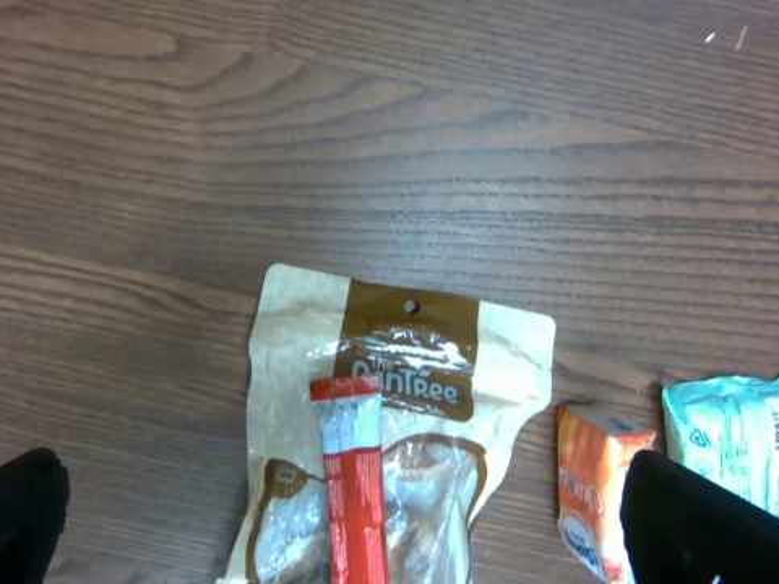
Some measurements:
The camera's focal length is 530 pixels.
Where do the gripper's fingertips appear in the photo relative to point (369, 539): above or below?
Above.

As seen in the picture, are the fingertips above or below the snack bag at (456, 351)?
Below.

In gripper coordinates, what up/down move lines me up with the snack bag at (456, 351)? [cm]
Down 7.1 cm.

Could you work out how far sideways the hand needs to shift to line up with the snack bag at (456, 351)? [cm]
Right 6.0 cm.

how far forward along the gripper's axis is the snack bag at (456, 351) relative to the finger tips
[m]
0.155 m.

